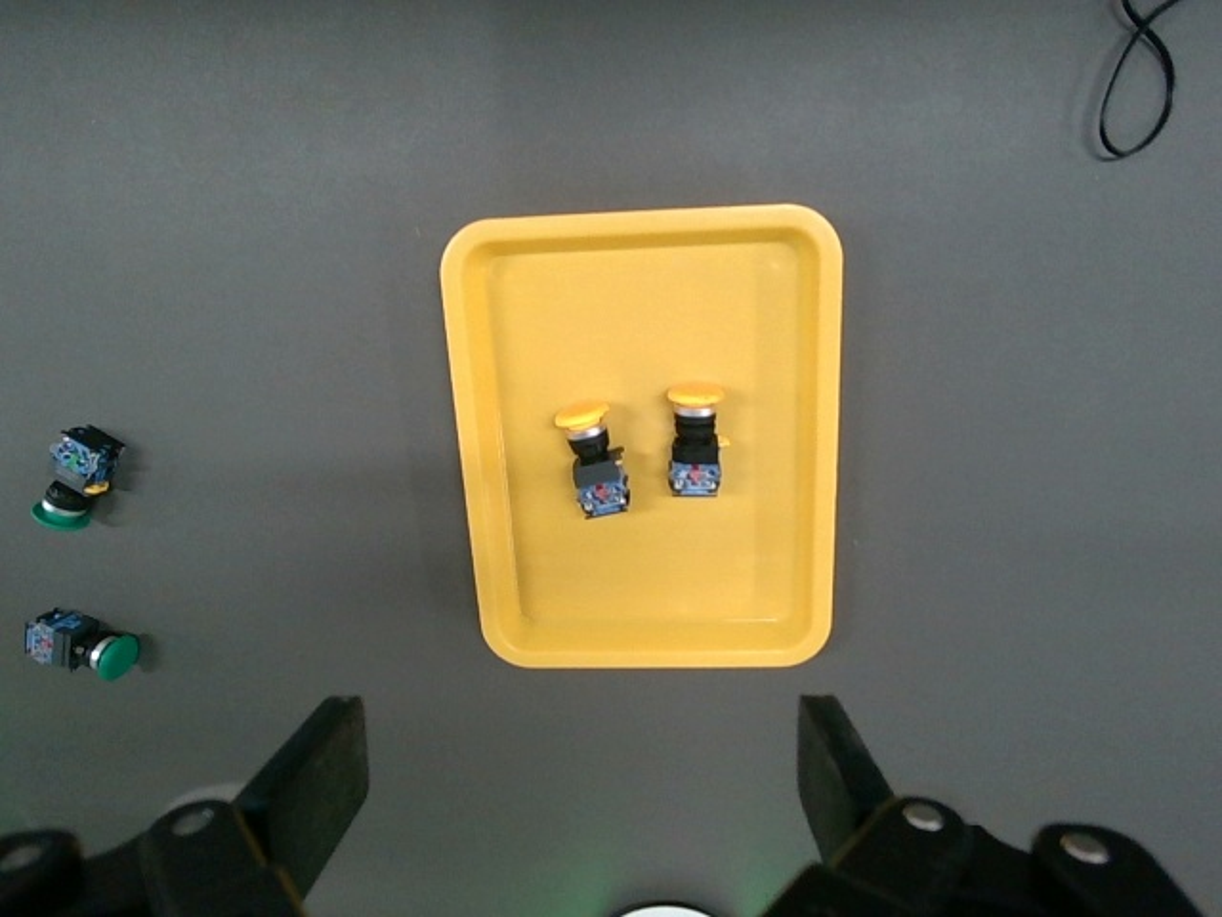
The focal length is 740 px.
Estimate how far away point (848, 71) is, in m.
0.467
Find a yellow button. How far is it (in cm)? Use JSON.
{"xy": [583, 415], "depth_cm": 51.0}
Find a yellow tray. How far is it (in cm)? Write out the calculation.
Position in the image: (604, 306)
Endpoints: (641, 213), (641, 665)
Size in the image = 665 - 213 = 452 px
Physical size ≈ 33.3 cm
Distance = focal length × physical size / size in the image = 740 × 33.3 / 452 = 54.5 cm
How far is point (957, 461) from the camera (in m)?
0.532
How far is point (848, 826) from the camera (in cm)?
11.5
